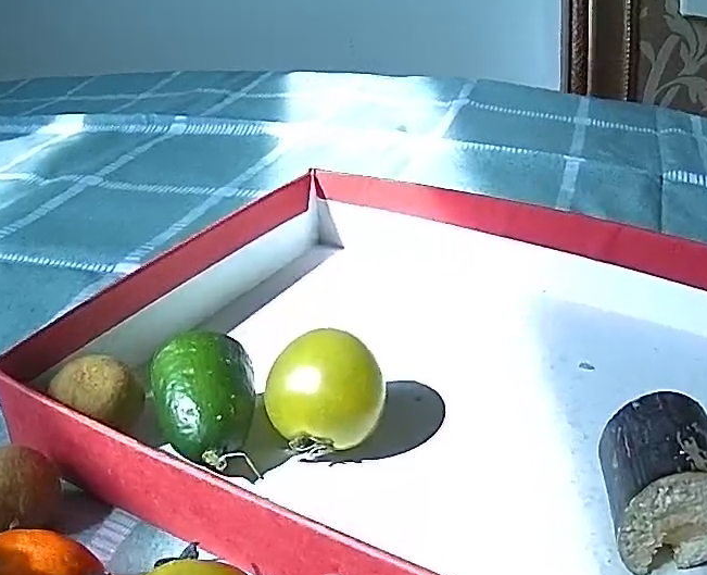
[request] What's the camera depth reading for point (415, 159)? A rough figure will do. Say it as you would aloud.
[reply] Forty-eight centimetres
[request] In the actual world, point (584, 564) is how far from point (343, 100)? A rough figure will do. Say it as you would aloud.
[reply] Forty-six centimetres
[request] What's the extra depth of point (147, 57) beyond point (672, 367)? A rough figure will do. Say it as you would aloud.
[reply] Sixty-four centimetres
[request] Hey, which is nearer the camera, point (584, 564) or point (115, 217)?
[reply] Point (584, 564)
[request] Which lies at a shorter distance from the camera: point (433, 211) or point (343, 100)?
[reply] Point (433, 211)
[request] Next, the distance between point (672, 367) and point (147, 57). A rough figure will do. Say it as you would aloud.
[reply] Seventy-nine centimetres
